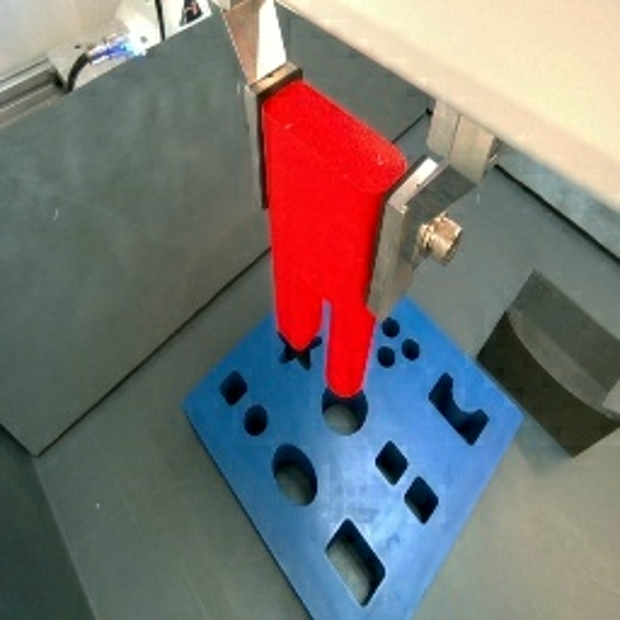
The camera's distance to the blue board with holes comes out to 0.318 meters.
